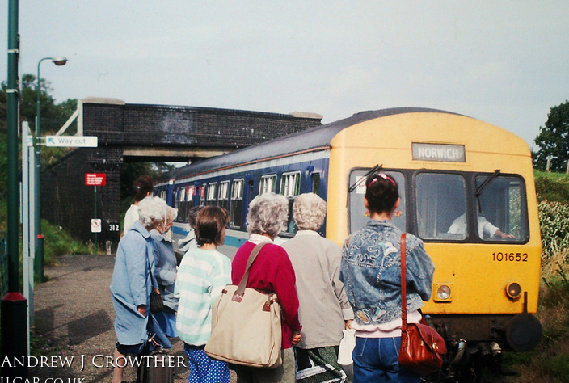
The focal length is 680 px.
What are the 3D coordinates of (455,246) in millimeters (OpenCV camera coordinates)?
(1784, 578, 7132)

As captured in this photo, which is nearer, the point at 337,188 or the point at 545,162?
the point at 337,188

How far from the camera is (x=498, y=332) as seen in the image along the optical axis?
23.0 feet

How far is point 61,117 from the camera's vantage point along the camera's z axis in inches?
3128

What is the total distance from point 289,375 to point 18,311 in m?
2.69

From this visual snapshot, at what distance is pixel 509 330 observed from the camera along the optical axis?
678cm

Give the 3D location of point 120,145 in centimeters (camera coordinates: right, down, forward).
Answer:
(-668, -189, 2777)

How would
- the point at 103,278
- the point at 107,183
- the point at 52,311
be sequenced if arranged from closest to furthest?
the point at 52,311 < the point at 103,278 < the point at 107,183

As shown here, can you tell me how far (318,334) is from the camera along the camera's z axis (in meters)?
4.83

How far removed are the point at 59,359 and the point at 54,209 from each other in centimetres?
2262

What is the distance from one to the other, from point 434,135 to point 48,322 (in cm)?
659

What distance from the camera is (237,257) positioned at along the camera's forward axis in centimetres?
431

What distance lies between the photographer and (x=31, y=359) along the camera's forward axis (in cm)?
749

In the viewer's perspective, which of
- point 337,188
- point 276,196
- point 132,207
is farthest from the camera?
point 132,207

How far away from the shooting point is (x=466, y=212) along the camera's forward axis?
24.1 feet

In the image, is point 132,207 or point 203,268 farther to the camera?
point 132,207

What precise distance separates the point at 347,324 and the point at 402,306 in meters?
1.40

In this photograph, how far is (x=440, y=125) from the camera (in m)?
7.45

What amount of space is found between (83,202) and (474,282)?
24071 mm

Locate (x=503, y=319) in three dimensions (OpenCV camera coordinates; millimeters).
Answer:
(2257, 1322, 7057)

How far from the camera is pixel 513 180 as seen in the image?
7.56m

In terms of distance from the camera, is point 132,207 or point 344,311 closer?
point 344,311

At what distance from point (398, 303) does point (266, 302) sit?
2.56 feet
